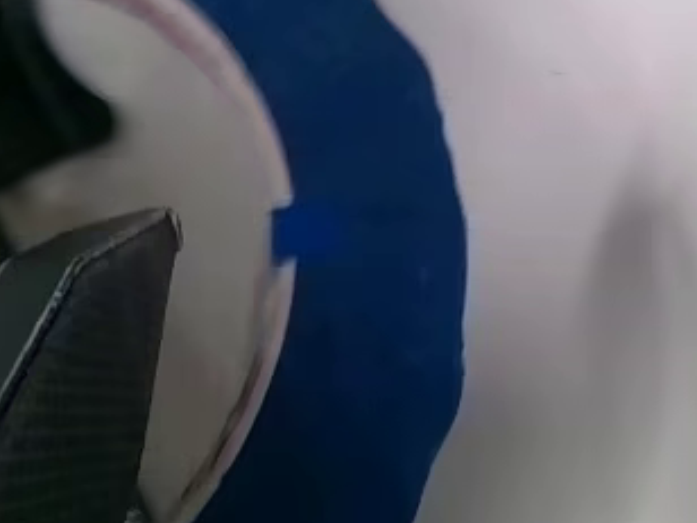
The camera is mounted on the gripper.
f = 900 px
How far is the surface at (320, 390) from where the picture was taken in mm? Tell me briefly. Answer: About 99 mm.
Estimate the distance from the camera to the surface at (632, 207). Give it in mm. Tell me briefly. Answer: It's about 128 mm away.
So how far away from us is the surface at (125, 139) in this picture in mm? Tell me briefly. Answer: That's 125 mm.
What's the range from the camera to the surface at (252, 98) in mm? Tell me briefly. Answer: Around 103 mm.
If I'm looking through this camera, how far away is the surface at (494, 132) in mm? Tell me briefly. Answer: The surface at (494, 132) sits about 129 mm away.
